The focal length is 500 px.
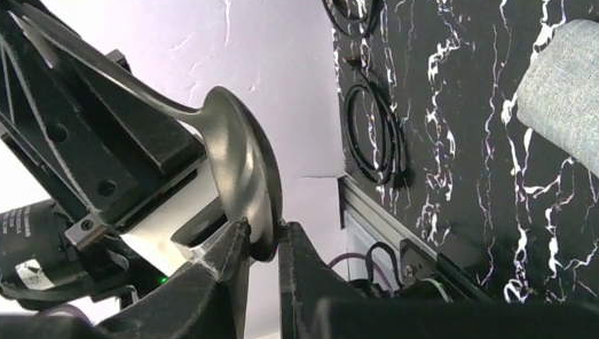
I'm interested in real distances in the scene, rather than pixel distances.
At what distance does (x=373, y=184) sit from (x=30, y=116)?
1.667 ft

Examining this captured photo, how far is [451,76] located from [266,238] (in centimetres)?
36.1

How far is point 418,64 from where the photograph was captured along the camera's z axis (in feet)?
1.671

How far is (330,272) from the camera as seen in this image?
0.332ft

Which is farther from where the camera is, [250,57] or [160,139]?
[250,57]

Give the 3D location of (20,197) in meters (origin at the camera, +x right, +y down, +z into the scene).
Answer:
(-0.370, 0.037, 0.645)

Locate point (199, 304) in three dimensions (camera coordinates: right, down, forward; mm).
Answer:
(-17, 23, 84)

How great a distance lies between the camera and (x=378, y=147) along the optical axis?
0.641 m

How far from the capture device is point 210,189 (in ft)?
0.798

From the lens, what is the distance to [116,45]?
2.045 feet

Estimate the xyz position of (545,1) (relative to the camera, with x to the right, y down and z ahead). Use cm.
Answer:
(16.7, -11.4, 34.1)

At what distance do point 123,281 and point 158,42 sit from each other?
0.392 metres

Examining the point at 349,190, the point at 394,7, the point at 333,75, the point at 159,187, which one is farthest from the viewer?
the point at 349,190

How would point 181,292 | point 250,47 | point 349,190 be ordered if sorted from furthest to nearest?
point 349,190 → point 250,47 → point 181,292

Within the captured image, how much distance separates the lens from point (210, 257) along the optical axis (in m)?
0.113

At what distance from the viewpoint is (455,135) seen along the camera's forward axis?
477 mm

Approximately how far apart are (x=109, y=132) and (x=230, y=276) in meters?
0.150

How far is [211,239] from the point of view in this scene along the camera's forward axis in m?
0.228

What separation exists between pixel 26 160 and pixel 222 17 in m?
0.455

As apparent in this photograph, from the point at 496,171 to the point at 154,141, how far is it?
1.028 ft

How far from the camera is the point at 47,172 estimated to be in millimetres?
242

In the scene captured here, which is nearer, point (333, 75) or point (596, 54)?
point (596, 54)

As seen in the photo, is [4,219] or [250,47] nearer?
[4,219]
